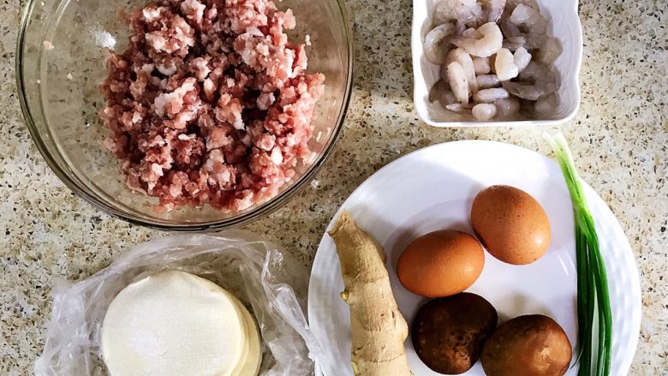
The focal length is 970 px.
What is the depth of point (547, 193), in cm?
64.0
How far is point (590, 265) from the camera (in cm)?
63.0
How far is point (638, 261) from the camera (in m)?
0.656
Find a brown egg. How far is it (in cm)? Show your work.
Pixel: (441, 264)
Opposite edges: (398, 275), (484, 253)
Size in the image = sqrt((484 - 398)**2 + (275 - 253)**2) = 89 px
Real size ~ 5.6 cm
Distance = focal length * real size / size in the image = 970 * 5.6 / 89 = 61.0 cm
